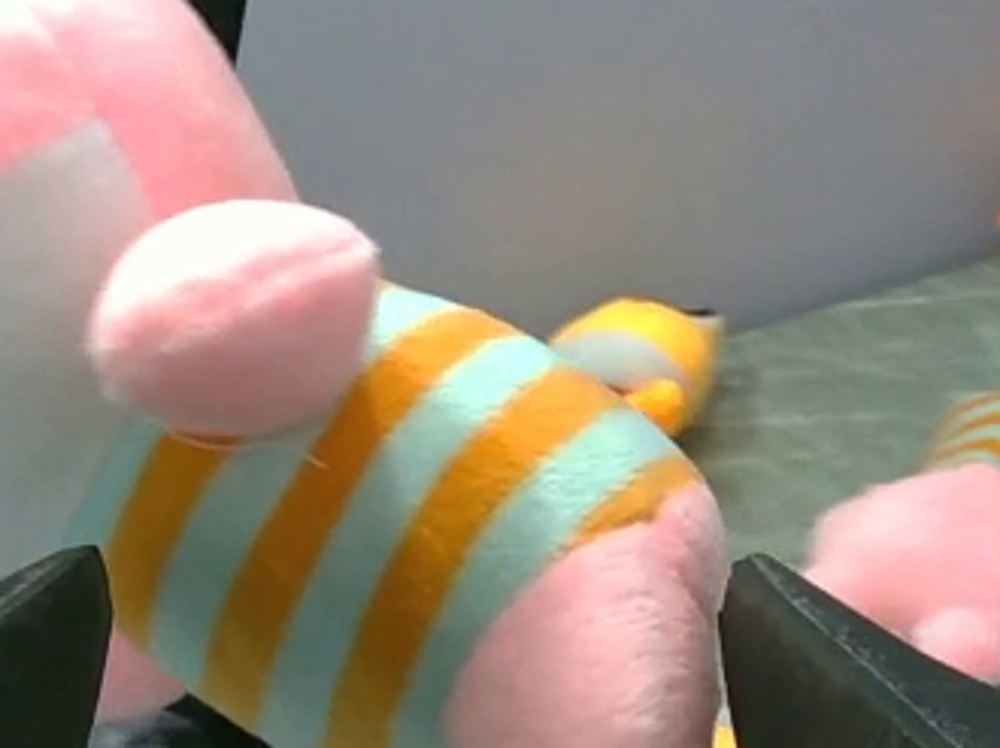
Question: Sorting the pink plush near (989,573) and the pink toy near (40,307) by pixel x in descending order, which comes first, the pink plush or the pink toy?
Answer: the pink plush

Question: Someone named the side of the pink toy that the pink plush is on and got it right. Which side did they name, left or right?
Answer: right

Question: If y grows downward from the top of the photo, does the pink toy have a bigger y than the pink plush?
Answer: no

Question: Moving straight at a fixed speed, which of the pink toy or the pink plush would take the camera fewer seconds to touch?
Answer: the pink toy

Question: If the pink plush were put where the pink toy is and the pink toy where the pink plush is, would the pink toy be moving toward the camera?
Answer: no

